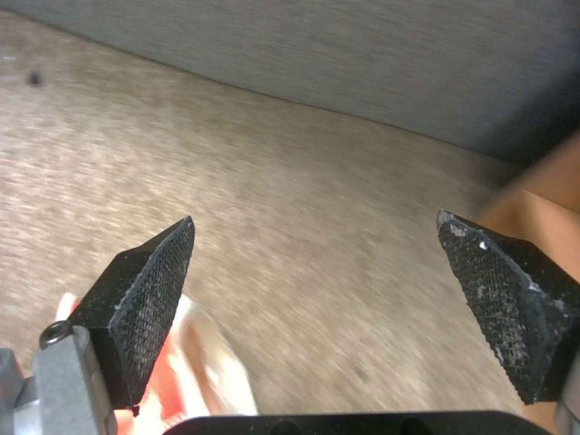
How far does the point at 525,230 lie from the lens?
0.859ft

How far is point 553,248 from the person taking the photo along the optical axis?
25.5cm
